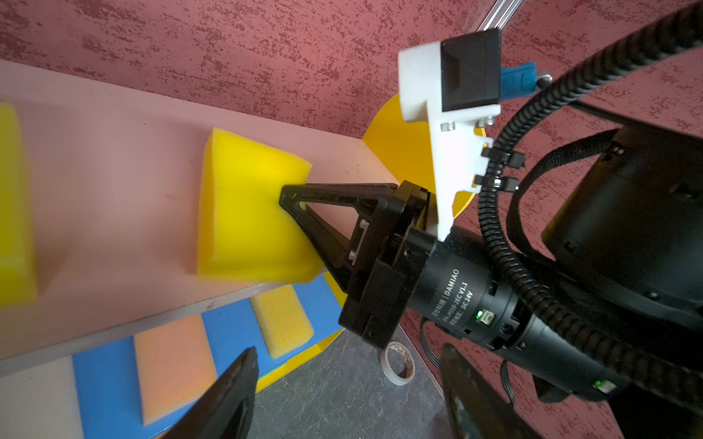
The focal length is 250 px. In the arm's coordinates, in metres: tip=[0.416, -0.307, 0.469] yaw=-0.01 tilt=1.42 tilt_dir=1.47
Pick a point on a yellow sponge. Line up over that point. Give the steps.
Yellow sponge: at (247, 212)
Going straight down, the gripper lands at: (298, 407)
Error right in the image ≈ -0.058 m
Error up in the image ≈ 0.082 m
Image right, in the arm's axes = (cos(yaw), sin(yaw)) = (cos(-0.01), sin(-0.01)) = (1.000, -0.010)
Image up, in the arm's axes = (-sin(yaw), cos(yaw)) = (0.010, 1.000)
Move = error right × image right + error up × image up = -0.058 × (1.000, -0.010) + 0.082 × (0.010, 1.000) = (-0.057, 0.083) m
Target = tip + move = (0.416, -0.307) + (-0.057, 0.083) = (0.359, -0.224) m
Length of the move = √((-0.057)² + 0.083²) = 0.101 m
Already lined up (within 0.02 m)? 0.101 ≥ 0.02, so no
